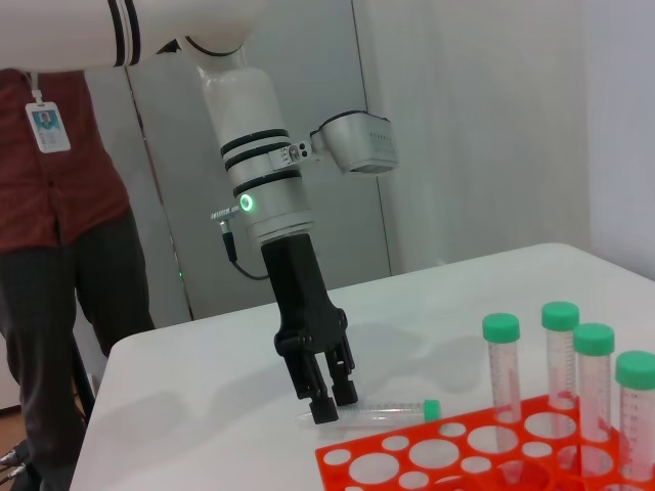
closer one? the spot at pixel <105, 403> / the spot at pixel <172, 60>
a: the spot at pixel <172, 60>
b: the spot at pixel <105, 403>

b: the spot at pixel <105, 403>

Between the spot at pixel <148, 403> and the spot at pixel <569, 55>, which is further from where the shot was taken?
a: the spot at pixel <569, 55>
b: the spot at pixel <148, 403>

a: the spot at pixel <569, 55>

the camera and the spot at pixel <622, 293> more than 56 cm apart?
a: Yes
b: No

a: Yes

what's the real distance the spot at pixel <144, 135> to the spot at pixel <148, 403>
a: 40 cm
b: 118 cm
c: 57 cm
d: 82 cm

b: 118 cm

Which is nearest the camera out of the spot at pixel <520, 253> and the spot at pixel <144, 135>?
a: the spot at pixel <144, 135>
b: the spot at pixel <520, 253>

b: the spot at pixel <520, 253>

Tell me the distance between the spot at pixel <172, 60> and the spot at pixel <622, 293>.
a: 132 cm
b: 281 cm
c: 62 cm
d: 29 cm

a: 132 cm

